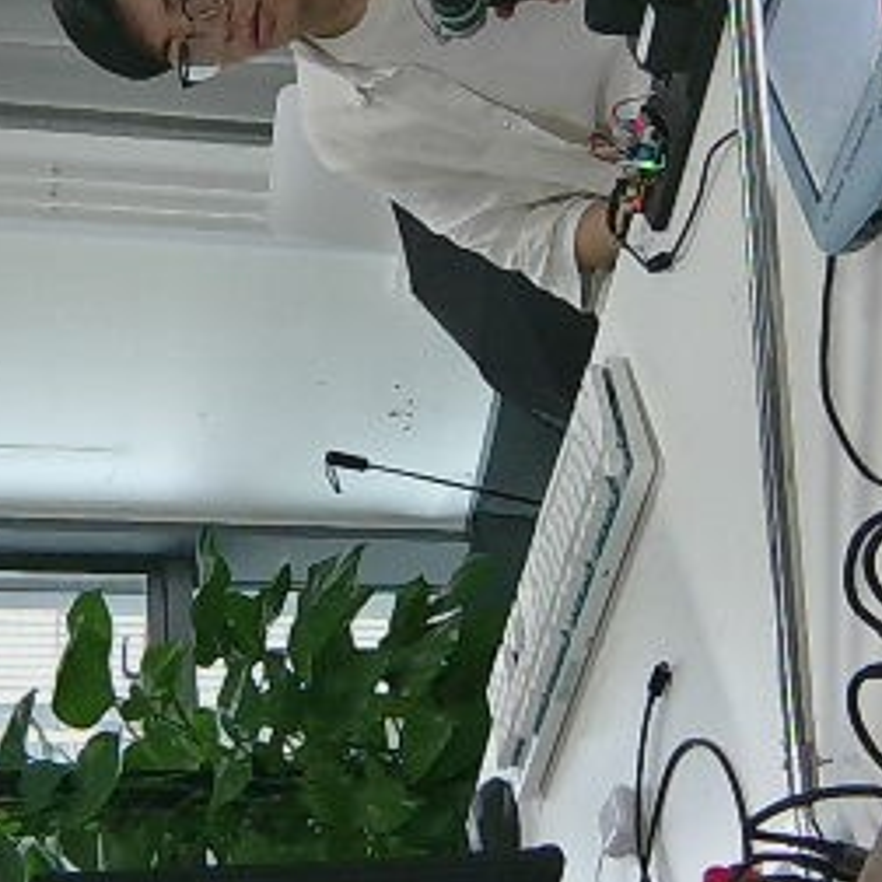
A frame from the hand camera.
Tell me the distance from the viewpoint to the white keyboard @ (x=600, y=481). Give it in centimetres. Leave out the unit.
129.0
